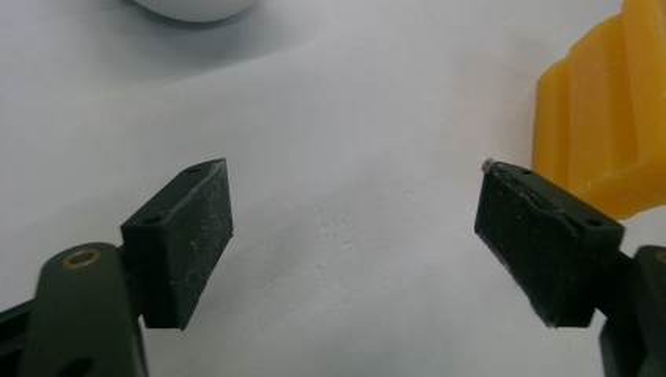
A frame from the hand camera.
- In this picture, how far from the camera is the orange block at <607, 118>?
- approximately 14.7 cm
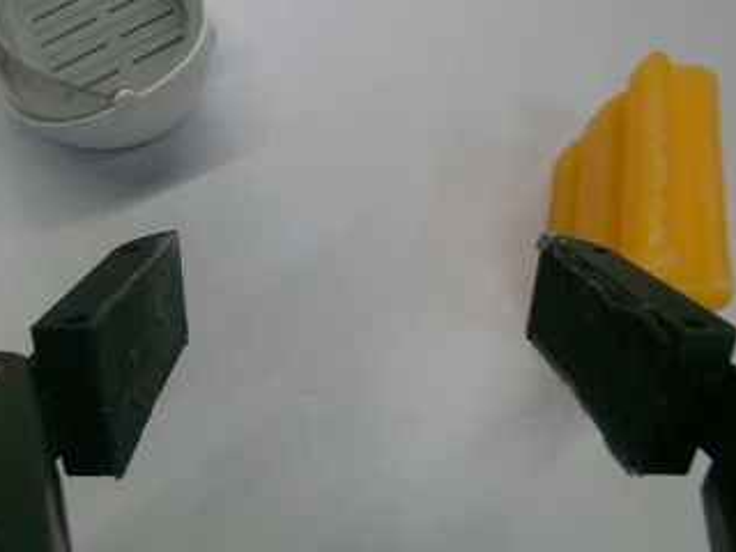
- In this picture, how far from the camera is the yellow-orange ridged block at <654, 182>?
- approximately 17.6 cm
